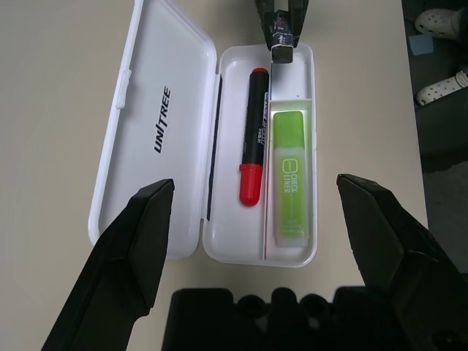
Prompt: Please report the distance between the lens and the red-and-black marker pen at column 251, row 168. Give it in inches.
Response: 9.2 in

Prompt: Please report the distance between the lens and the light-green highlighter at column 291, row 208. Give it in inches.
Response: 8.7 in

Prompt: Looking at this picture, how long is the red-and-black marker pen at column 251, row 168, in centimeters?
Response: 12.5 cm

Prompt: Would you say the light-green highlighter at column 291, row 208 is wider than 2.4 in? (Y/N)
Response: N

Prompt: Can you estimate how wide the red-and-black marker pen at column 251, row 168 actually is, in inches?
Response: 0.7 in

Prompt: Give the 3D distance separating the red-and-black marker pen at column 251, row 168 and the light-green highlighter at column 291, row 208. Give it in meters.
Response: 0.045 m

